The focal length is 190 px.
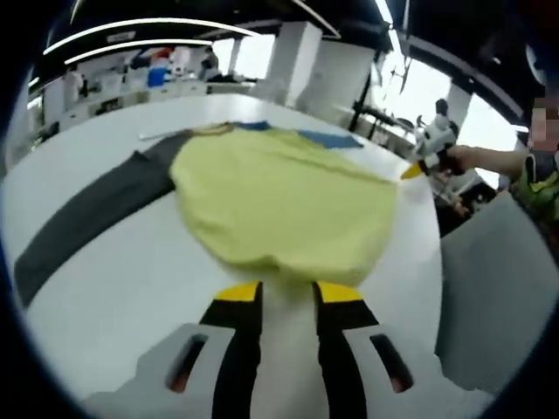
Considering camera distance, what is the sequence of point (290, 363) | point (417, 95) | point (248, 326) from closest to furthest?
point (248, 326) → point (290, 363) → point (417, 95)

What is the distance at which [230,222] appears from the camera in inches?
7.10

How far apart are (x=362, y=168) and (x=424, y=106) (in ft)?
13.451

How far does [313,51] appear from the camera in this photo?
10.933ft

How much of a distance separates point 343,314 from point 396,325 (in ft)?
0.365

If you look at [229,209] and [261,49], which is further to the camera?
[261,49]

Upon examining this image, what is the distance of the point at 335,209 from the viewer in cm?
24.4

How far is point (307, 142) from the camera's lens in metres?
0.410

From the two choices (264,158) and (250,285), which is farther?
(264,158)

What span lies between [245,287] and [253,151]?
27.1cm

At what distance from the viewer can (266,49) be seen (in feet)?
12.654

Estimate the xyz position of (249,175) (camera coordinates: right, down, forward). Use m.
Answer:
(-0.053, -0.041, 0.256)

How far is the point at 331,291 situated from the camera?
0.098 m

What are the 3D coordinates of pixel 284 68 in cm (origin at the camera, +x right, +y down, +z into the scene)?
(-5.7, -315.7, 345.3)

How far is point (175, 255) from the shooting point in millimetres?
138

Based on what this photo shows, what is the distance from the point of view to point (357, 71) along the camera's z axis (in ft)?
11.411

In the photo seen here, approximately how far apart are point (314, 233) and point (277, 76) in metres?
4.629

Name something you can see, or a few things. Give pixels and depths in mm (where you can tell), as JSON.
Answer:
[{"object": "blue strip", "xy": [333, 139], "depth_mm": 540}, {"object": "yellow garment", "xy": [279, 205], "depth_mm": 222}, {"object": "white table", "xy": [132, 297]}, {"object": "dark grey strip", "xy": [87, 214]}]
